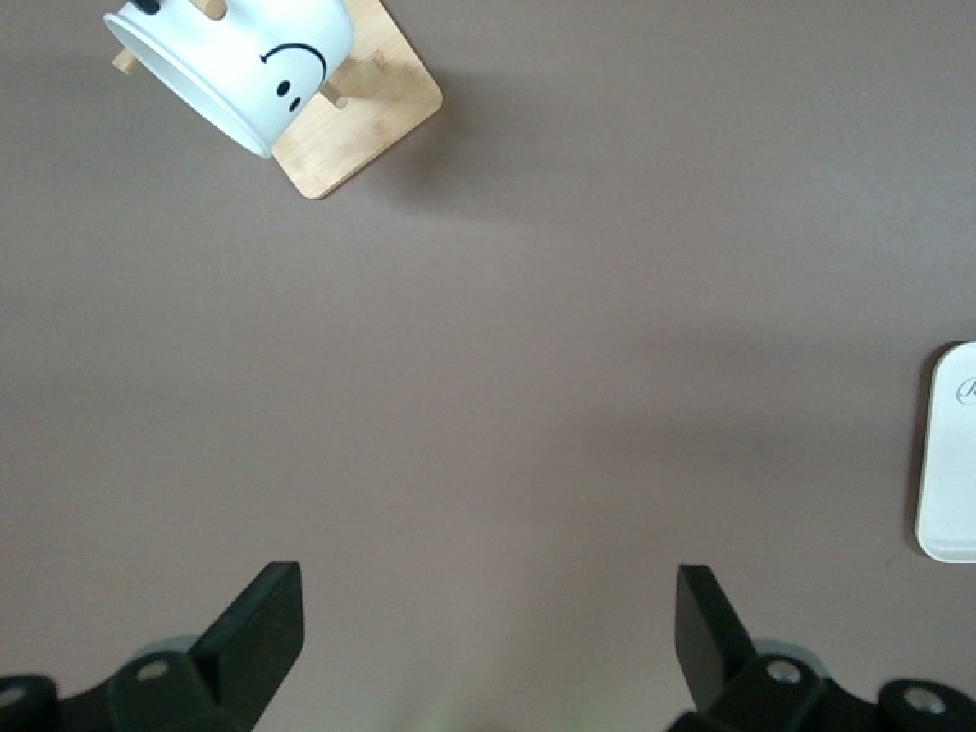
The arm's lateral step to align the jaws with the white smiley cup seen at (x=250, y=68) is thirteen centimetres left.
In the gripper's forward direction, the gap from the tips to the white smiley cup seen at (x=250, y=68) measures sixteen centimetres.
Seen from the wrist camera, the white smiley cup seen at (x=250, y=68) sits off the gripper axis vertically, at nineteen centimetres up.
